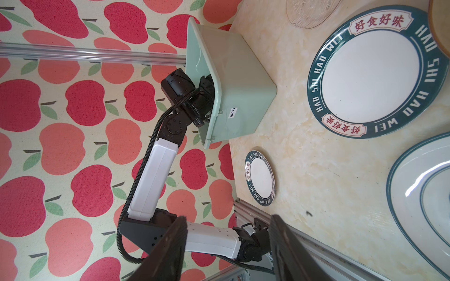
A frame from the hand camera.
The gripper must shift which way to line up with the mint-green plastic bin at <221, 56>, left or right?

left

Operator question: is the lettered plate at <380, 65> on the right of the gripper? Answer yes or no.

yes

How far must the end effector move forward until its tips are level with the mint-green plastic bin at <221, 56>?

418mm

If we only count the gripper's forward direction, how far is the lettered plate at <380, 65> from the fingertips?

187mm

